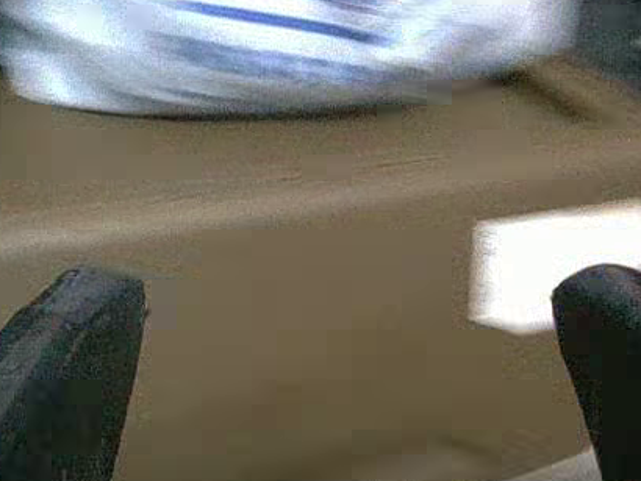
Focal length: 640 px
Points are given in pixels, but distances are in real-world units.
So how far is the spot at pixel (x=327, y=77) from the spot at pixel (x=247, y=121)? 5.1 cm
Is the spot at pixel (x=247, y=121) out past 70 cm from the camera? no
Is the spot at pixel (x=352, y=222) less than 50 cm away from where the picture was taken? yes
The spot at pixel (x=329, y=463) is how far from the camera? 29.4 cm
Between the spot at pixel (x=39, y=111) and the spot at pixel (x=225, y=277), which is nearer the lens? the spot at pixel (x=225, y=277)
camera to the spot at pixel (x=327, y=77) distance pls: 31.3 cm
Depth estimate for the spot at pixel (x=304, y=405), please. 27.7 cm
